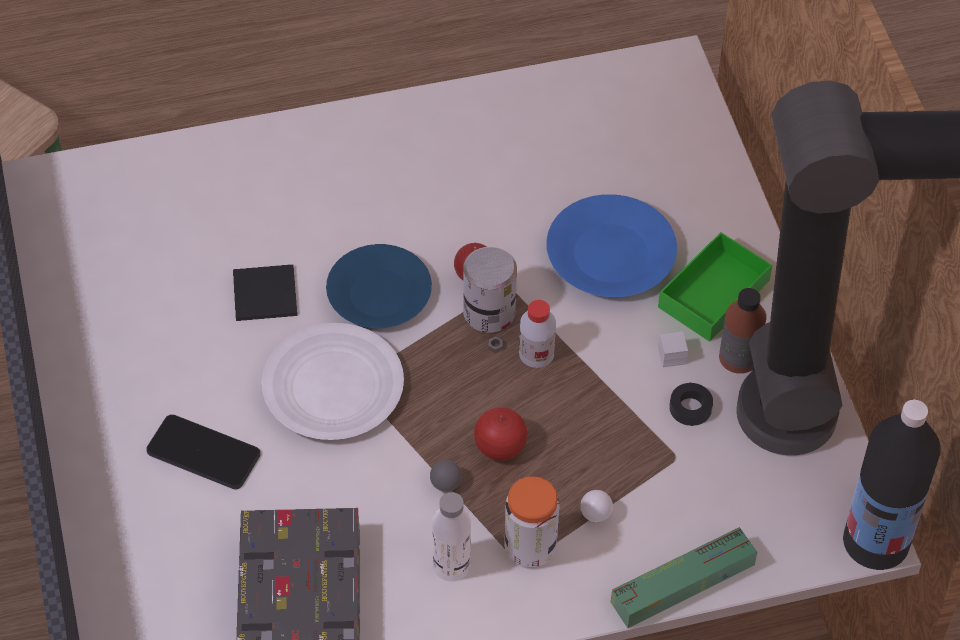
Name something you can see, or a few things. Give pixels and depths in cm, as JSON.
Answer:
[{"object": "ball", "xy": [596, 506], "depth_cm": 291.1}, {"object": "plate", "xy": [332, 381], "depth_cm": 306.9}]

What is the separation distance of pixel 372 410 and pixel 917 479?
2.472ft

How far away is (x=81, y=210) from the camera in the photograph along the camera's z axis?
325.2 centimetres

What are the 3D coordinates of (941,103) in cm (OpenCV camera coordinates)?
(88.6, -41.6, 425.7)

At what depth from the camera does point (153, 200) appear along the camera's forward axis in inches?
128.51

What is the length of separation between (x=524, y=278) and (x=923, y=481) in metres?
0.706

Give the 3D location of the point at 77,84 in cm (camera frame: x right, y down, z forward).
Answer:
(-77.5, -45.4, 426.9)

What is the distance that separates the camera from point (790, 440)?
2982mm

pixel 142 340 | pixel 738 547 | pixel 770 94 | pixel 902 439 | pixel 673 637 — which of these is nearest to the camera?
pixel 902 439

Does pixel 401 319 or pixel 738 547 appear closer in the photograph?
pixel 738 547

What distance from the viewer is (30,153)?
3.571m

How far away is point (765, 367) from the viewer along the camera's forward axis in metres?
2.941

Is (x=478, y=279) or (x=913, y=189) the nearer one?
(x=913, y=189)

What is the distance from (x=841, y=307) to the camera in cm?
318.8

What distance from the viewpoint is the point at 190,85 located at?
168.11 inches

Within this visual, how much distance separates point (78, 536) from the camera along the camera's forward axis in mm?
2926

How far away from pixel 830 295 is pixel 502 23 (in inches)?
68.38

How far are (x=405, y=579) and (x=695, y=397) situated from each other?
48.7cm
